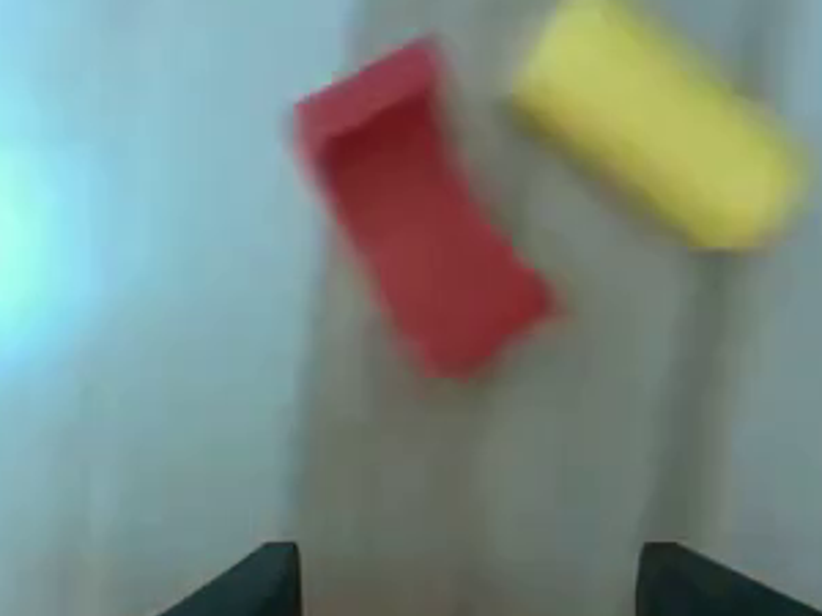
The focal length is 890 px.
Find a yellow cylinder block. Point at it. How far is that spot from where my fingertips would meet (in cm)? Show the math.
Where the fingertips would meet: at (470, 595), depth ≈ 11.0 cm
Yellow cylinder block: at (620, 91), depth ≈ 17.3 cm
Forward = object depth - fingertip depth = 17.3 - 11.0 = 6.3 cm
Right of the fingertips ≈ 3.5 cm
Down from the fingertips ≈ -8.8 cm
Total distance = sqrt(forward^2 + right^2 + down^2) = sqrt(6.3^2 + 3.5^2 + (-8.8)^2) = 11.4 cm
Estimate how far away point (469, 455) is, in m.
0.214
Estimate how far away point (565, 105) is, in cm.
17.9
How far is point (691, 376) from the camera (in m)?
0.221
